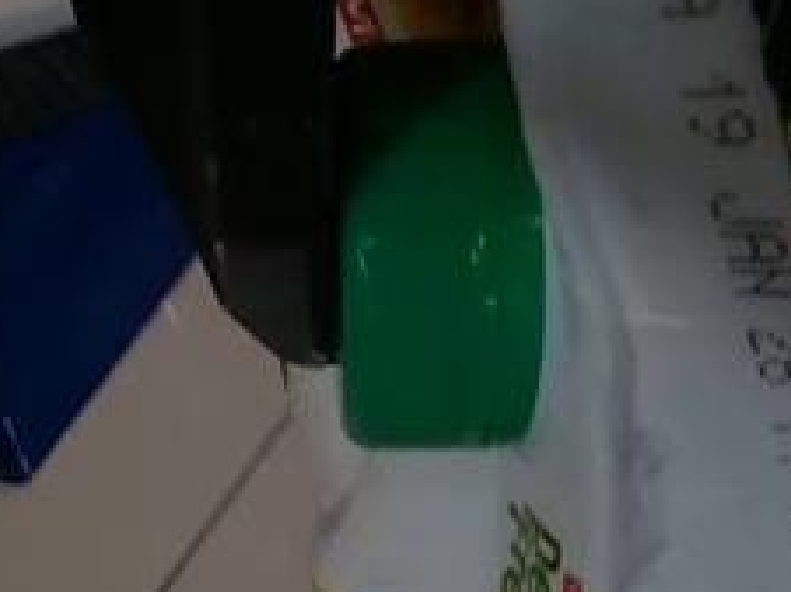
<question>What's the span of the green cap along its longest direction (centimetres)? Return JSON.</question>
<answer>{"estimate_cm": 2.5}</answer>
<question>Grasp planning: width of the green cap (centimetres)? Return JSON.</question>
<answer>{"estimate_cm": 1.1}</answer>
